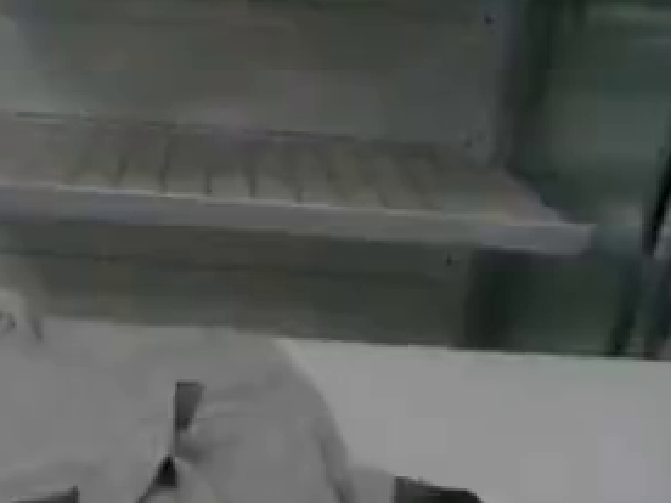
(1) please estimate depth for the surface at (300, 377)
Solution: roughly 428mm
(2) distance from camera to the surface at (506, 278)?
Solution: roughly 1366mm
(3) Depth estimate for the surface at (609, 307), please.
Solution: roughly 1040mm
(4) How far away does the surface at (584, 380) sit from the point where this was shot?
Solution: roughly 476mm
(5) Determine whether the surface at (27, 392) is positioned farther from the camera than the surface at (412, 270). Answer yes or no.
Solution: no
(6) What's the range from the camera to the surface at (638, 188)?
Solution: roughly 1002mm
